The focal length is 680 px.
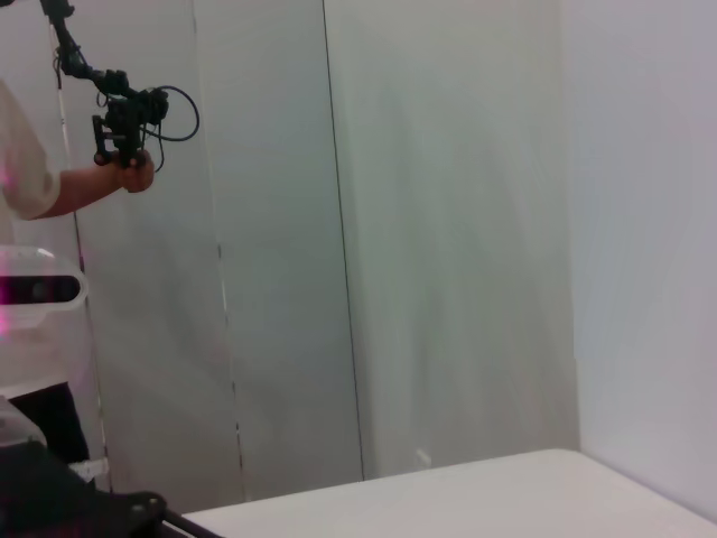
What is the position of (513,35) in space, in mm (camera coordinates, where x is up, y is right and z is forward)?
(350, 219, 1015)

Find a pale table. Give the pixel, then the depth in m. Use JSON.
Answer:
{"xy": [471, 494], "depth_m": 0.688}

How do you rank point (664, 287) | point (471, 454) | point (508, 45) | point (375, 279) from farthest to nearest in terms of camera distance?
point (375, 279), point (471, 454), point (508, 45), point (664, 287)

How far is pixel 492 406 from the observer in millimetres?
1217

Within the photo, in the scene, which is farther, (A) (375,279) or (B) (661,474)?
(A) (375,279)

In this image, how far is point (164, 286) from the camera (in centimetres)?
183.6

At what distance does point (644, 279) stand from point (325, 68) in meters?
1.340

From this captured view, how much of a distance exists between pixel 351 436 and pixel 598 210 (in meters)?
1.381

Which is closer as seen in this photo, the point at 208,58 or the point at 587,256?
the point at 587,256

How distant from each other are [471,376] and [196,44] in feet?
3.669

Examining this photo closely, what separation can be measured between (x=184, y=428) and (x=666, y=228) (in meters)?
1.546

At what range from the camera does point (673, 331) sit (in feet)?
2.054

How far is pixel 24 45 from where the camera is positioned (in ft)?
5.315

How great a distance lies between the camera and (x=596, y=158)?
2.301ft

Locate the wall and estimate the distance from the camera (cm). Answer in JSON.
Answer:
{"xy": [448, 223], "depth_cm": 128.7}

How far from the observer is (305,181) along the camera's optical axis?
1845mm

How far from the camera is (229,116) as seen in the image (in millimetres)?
1801

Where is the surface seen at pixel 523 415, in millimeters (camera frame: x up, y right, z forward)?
(-238, 260, 1124)

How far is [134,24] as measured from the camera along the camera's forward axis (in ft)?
5.635
